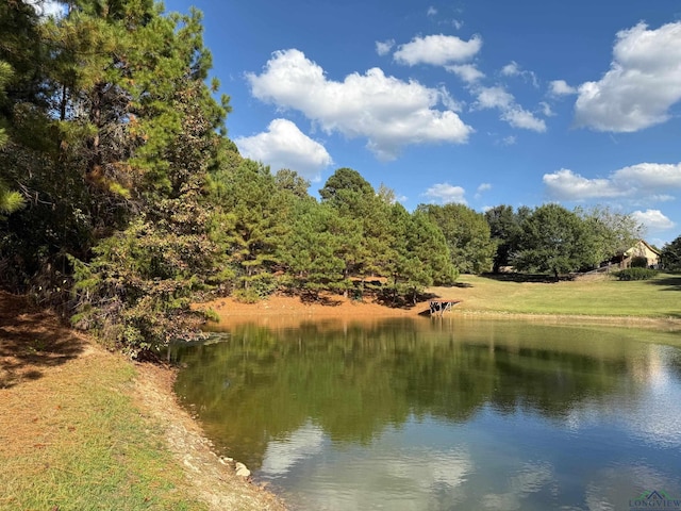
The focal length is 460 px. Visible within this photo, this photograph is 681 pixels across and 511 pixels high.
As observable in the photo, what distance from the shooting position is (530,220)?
71938 millimetres

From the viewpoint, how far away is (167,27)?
53.8ft

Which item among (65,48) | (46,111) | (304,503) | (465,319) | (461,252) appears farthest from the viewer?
(461,252)

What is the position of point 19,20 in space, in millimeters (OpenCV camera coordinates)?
(-6620, -4841, 9398)

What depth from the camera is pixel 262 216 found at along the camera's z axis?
47250 millimetres

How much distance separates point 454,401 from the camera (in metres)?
16.0

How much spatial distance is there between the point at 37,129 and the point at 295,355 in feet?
55.7

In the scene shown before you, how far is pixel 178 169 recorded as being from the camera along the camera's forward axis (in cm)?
1758

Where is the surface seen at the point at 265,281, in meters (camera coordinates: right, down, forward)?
(-7.96, 2.77, 48.31)

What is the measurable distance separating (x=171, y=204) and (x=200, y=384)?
22.2 feet

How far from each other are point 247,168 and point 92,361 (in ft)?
121

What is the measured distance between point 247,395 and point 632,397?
13.8 m

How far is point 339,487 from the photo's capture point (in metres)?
9.10

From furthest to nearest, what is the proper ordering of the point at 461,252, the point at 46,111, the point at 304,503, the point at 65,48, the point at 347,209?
the point at 461,252
the point at 347,209
the point at 46,111
the point at 65,48
the point at 304,503

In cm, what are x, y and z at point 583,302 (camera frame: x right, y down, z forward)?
(2546, 496, 4769)

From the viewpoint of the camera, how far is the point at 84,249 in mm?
16406

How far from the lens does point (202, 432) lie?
38.3ft

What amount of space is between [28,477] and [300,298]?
140 ft

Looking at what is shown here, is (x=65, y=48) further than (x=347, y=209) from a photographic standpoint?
No

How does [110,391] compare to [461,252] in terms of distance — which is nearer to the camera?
[110,391]

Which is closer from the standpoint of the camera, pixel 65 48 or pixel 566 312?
pixel 65 48

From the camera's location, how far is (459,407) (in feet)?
50.2

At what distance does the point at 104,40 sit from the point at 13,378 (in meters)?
8.06
